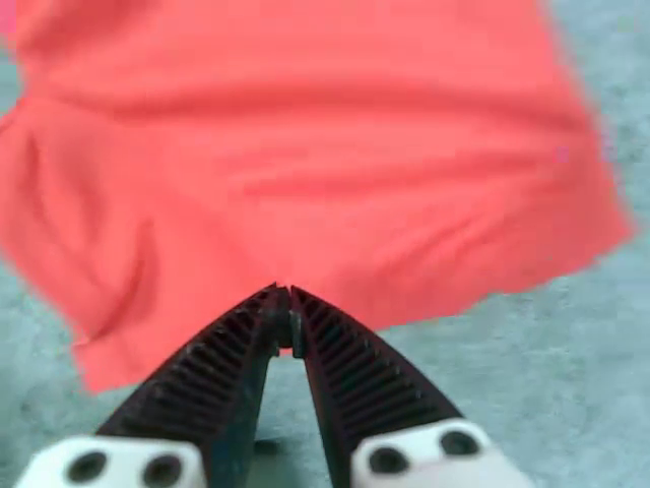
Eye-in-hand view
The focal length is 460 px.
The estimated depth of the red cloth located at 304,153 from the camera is 17.0 centimeters.
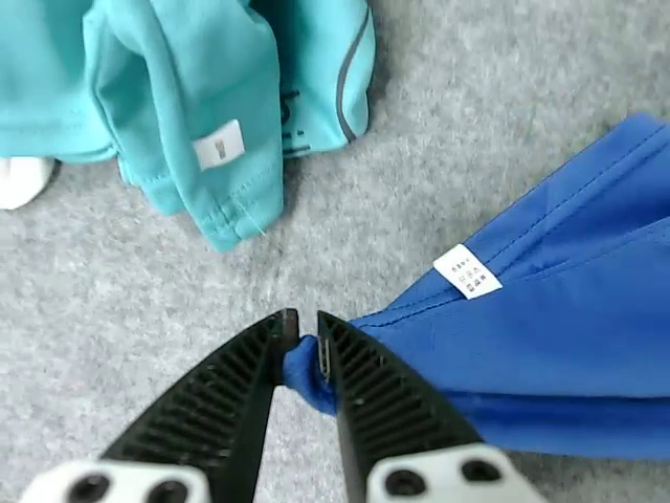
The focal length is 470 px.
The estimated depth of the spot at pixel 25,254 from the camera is 21.9 centimeters.
